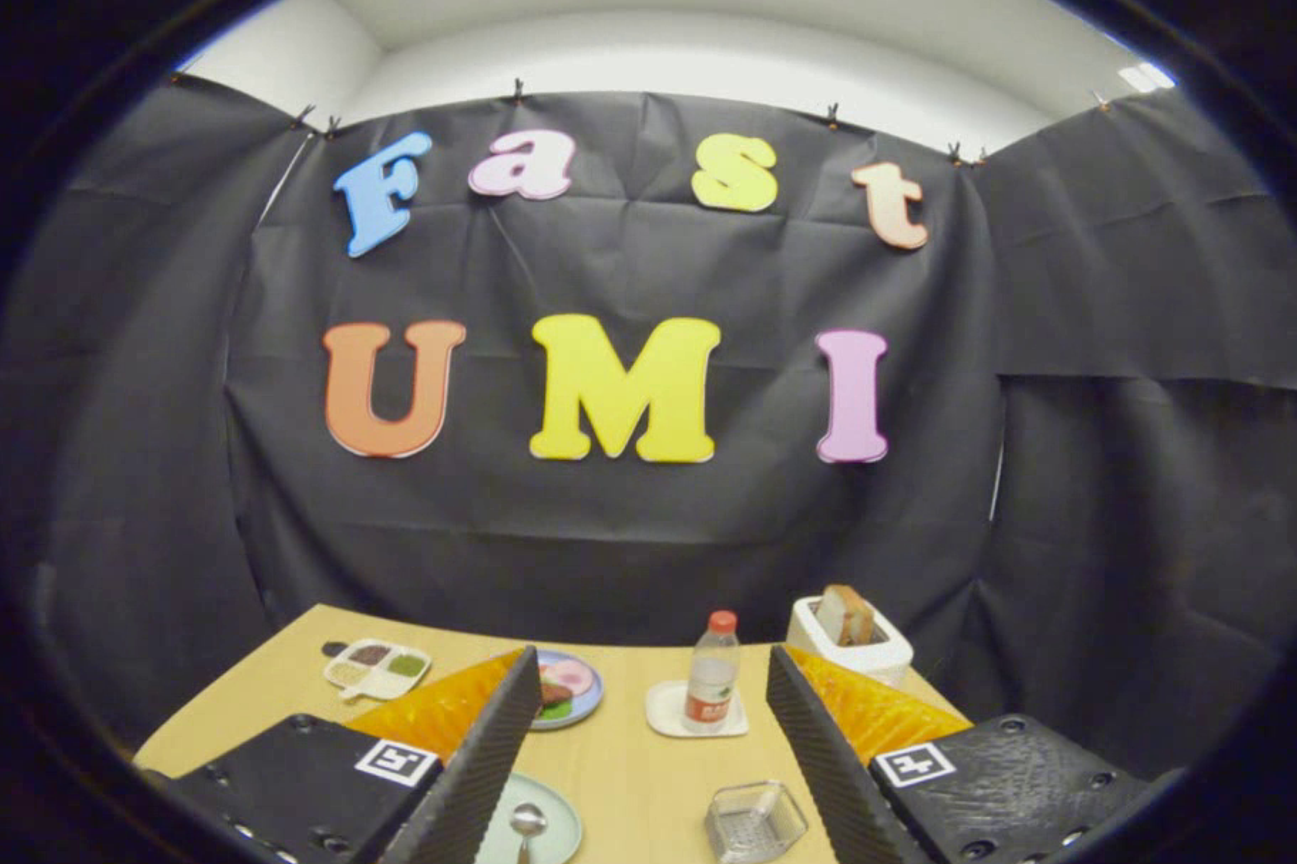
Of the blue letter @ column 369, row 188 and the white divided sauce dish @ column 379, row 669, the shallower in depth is the white divided sauce dish.
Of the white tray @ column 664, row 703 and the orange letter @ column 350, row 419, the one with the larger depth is the orange letter.
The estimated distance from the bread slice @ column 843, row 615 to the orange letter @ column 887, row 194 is 42 inches.
